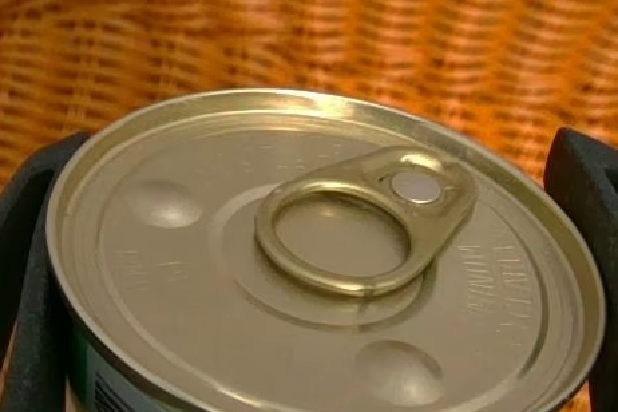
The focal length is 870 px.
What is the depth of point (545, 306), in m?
0.096
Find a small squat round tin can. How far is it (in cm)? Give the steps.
Pixel: (331, 285)
Opposite edges: (70, 378), (602, 321)
Size in pixels = sqrt((602 - 70)**2 + (378 - 321)**2) = 535 px
True size ~ 5.9 cm
Depth = focal length * true size / size in pixels = 870 * 5.9 / 535 = 9.6 cm
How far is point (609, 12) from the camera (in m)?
0.241
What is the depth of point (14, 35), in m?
0.268
